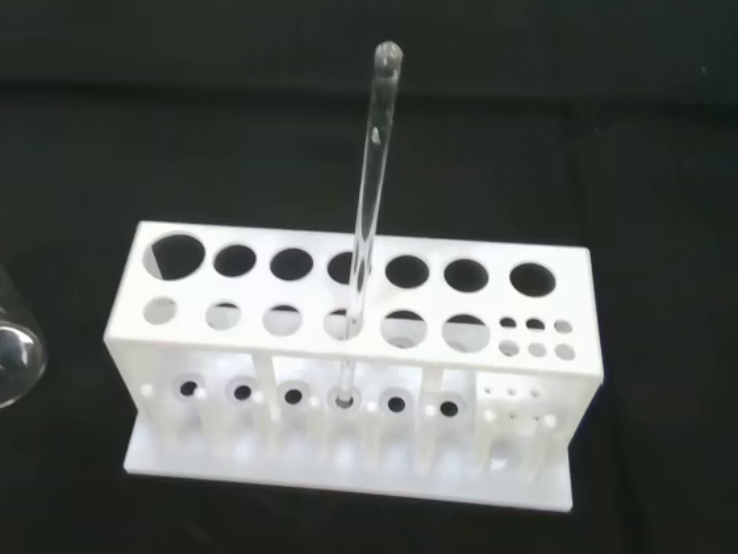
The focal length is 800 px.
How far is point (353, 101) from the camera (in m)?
0.588
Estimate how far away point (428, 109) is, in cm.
58.1
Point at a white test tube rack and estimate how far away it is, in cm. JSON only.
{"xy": [476, 355], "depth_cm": 35.9}
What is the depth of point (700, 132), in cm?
56.1
